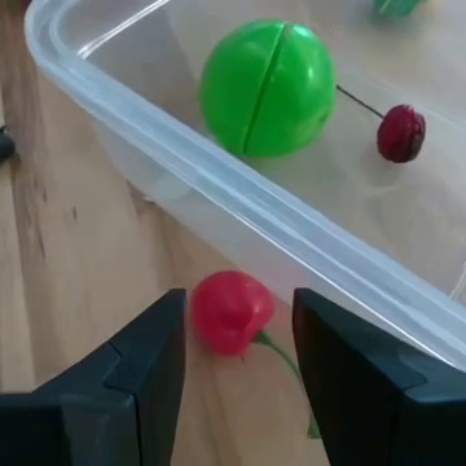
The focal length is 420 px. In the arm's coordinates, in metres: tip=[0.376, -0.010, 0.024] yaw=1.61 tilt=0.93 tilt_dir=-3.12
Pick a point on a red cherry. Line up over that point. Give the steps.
Red cherry: pixel (231, 302)
Spot straight below the gripper: (233, 341)
Error right in the image ≈ -0.001 m
Error up in the image ≈ 0.012 m
Image right, in the arm's axes = (cos(yaw), sin(yaw)) = (cos(1.61), sin(1.61)) = (-0.039, 0.999)
Image up, in the arm's axes = (-sin(yaw), cos(yaw)) = (-0.999, -0.039)
Move = error right · image right + error up · image up = -0.001 · (-0.039, 0.999) + 0.012 · (-0.999, -0.039) = (-0.012, -0.001) m
Goal = tip + move = (0.376, -0.010) + (-0.012, -0.001) = (0.364, -0.011) m
Distance to move = √((-0.012)² + (-0.001)²) = 0.012 m
Already lined up (within 0.02 m)? 0.012 < 0.02, so yes
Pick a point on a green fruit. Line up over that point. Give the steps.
Green fruit: pixel (268, 79)
Spot straight below the gripper: (233, 341)
Error right in the image ≈ 0.012 m
Error up in the image ≈ 0.084 m
Image right, in the arm's axes = (cos(yaw), sin(yaw)) = (cos(1.61), sin(1.61)) = (-0.039, 0.999)
Image up, in the arm's axes = (-sin(yaw), cos(yaw)) = (-0.999, -0.039)
Move = error right · image right + error up · image up = 0.012 · (-0.039, 0.999) + 0.084 · (-0.999, -0.039) = (-0.084, 0.009) m
Goal = tip + move = (0.376, -0.010) + (-0.084, 0.009) = (0.292, -0.001) m
Distance to move = √((-0.084)² + 0.009²) = 0.084 m
Already lined up (within 0.02 m)? 0.084 ≥ 0.02, so no
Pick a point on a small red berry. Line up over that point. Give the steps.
Small red berry: pixel (400, 133)
Spot straight below the gripper: (233, 341)
Error right in the image ≈ 0.074 m
Error up in the image ≈ 0.089 m
Image right, in the arm's axes = (cos(yaw), sin(yaw)) = (cos(1.61), sin(1.61)) = (-0.039, 0.999)
Image up, in the arm's axes = (-sin(yaw), cos(yaw)) = (-0.999, -0.039)
Move = error right · image right + error up · image up = 0.074 · (-0.039, 0.999) + 0.089 · (-0.999, -0.039) = (-0.092, 0.070) m
Goal = tip + move = (0.376, -0.010) + (-0.092, 0.070) = (0.284, 0.060) m
Distance to move = √((-0.092)² + 0.070²) = 0.116 m
Already lined up (within 0.02 m)? 0.116 ≥ 0.02, so no
